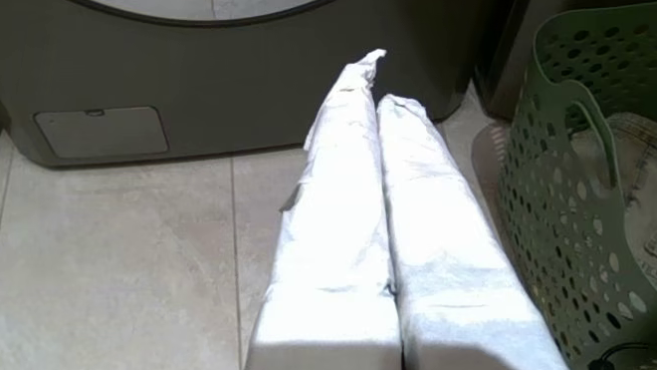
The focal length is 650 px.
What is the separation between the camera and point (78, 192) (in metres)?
1.016

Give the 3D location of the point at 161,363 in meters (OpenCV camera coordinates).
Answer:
(-0.230, 0.243, 0.898)

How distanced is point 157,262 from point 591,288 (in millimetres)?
597

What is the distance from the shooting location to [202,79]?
86.9 cm

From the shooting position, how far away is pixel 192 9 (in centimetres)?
74.0

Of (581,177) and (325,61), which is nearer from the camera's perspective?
(581,177)

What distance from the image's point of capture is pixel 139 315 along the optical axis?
930mm

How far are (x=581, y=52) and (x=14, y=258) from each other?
0.861m

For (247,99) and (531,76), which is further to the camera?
(247,99)

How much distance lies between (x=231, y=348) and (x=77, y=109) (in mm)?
395

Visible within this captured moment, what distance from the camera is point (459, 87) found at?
3.384 feet

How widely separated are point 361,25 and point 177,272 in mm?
448

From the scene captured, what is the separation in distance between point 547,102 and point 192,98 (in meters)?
0.471

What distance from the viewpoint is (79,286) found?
0.948m

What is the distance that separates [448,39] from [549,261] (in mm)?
331

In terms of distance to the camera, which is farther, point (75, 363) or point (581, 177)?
point (75, 363)

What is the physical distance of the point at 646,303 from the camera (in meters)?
0.625

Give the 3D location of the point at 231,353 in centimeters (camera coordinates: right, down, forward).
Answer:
(-13.4, 22.9, 89.8)

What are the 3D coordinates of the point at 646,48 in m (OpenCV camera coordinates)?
(0.421, -0.181, 0.851)

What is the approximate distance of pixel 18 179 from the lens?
40.23 inches

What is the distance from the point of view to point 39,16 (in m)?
0.726
